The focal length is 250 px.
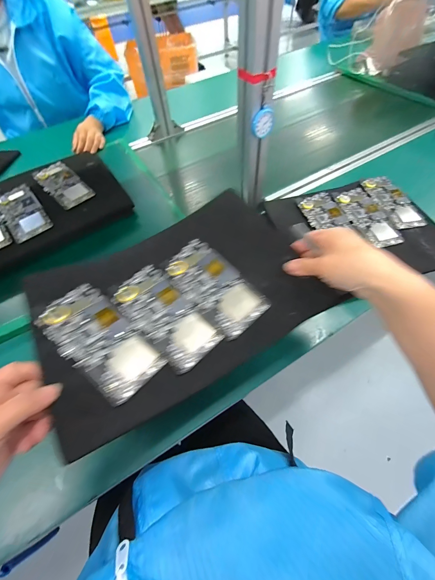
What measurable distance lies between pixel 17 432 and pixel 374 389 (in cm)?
107.2

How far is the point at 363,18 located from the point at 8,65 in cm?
130.0

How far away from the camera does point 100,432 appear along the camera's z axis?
0.237 meters

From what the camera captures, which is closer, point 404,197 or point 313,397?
point 404,197

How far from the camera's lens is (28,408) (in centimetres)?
21.2

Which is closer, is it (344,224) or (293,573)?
(293,573)

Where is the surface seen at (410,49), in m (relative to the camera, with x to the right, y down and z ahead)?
(0.583, -0.727, 0.742)

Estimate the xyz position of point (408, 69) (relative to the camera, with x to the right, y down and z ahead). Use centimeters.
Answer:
(59.1, -68.3, 76.1)

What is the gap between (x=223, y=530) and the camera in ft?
0.679

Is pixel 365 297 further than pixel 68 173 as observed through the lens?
No

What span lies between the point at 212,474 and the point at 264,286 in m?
0.274

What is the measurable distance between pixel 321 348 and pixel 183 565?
1063mm

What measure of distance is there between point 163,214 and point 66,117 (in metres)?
0.615

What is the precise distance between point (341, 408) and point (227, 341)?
92.3 cm

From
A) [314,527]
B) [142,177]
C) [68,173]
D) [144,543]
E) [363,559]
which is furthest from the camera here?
[142,177]

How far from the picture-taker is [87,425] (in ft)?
0.772

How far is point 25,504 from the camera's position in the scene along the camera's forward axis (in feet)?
1.010

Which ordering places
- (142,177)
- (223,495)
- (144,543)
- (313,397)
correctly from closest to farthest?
(144,543)
(223,495)
(142,177)
(313,397)

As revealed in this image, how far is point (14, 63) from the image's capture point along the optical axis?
0.685 m

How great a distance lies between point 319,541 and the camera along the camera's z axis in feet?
0.570

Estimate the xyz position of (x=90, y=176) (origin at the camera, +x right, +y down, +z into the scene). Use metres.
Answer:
(-0.288, -0.259, 0.560)

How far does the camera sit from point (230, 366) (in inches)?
11.70

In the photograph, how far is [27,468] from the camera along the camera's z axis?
1.055 ft
